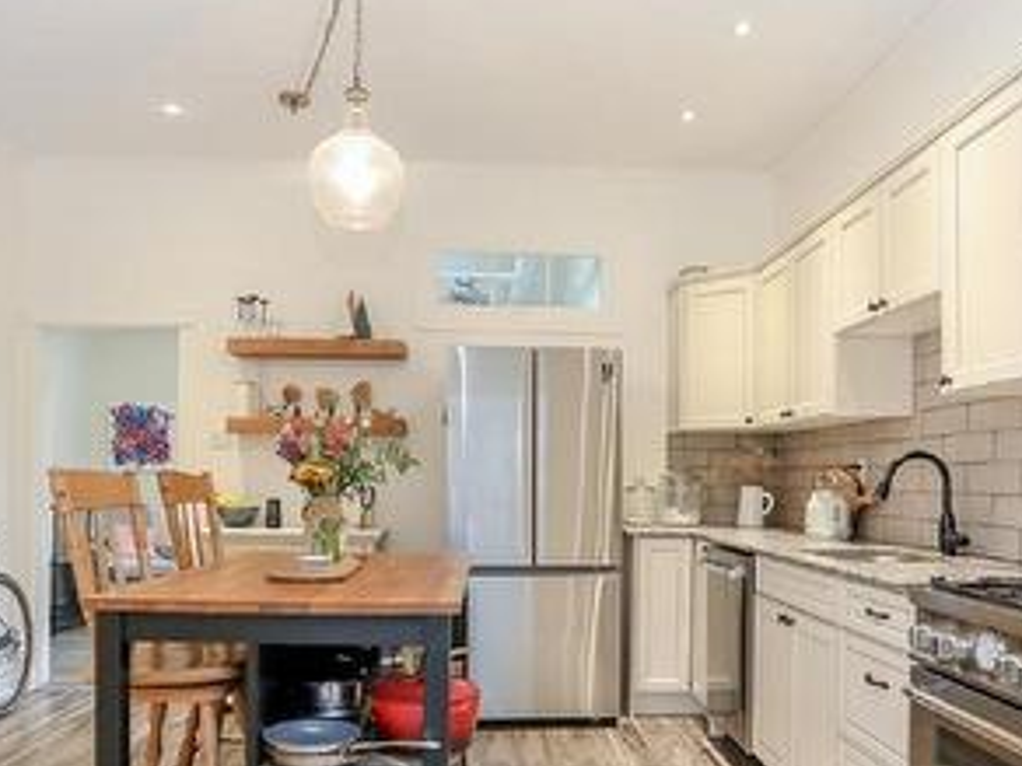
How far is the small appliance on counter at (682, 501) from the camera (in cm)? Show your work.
Endpoints: (680, 472), (680, 525)
Real size ~ 29.9 cm
Size in the image = 525 - 472 = 53 px
Focal length ~ 900 px
Depth = focal length * real size / size in the image = 900 * 29.9 / 53 = 507.7 cm
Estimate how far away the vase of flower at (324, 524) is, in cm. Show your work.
Endpoints: (323, 495), (326, 562)
Real size ~ 19.3 cm
Size in the image = sqrt((326 - 323)**2 + (562 - 495)**2) = 67 px
Depth = focal length * real size / size in the image = 900 * 19.3 / 67 = 259.3 cm
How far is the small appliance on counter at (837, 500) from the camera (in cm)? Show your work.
Endpoints: (837, 467), (837, 542)
Real size ~ 32.8 cm
Size in the image = 542 - 467 = 75 px
Depth = focal length * real size / size in the image = 900 * 32.8 / 75 = 393.6 cm
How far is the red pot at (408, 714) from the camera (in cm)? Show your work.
Endpoints: (370, 706), (480, 713)
Real size ~ 26.3 cm
Size in the image = sqrt((480 - 370)**2 + (713 - 706)**2) = 110 px
Depth = focal length * real size / size in the image = 900 * 26.3 / 110 = 215.2 cm
